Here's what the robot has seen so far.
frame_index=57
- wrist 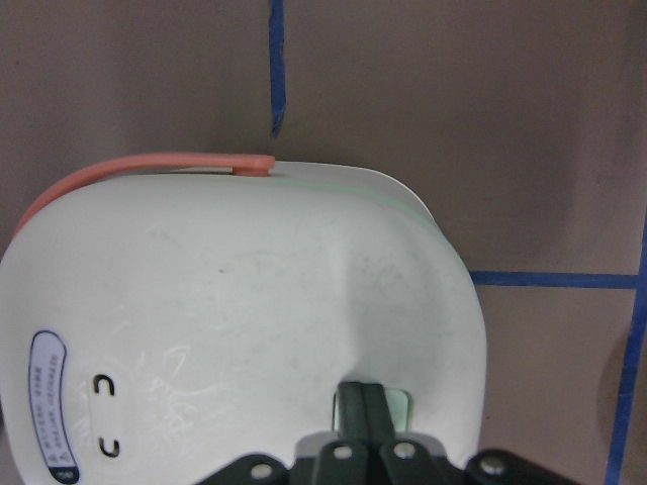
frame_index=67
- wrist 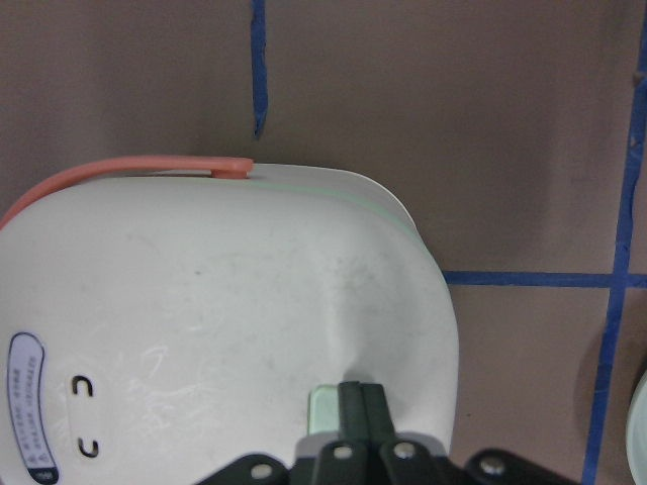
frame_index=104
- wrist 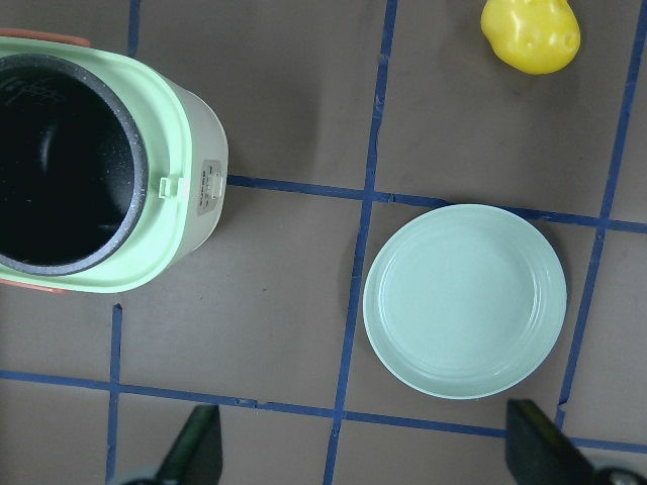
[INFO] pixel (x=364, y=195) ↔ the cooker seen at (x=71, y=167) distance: 10.5 inches
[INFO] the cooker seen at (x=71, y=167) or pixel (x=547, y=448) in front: pixel (x=547, y=448)
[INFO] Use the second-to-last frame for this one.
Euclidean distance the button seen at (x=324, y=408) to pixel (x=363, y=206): 2.8 inches
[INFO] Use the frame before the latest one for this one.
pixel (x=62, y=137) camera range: 13.3 inches
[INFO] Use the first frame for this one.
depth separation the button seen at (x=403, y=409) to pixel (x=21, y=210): 8.2 inches
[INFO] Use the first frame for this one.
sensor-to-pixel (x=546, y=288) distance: 12.6 inches
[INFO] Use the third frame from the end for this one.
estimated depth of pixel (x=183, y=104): 12.7 inches
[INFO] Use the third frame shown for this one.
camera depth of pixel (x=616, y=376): 19.6 inches
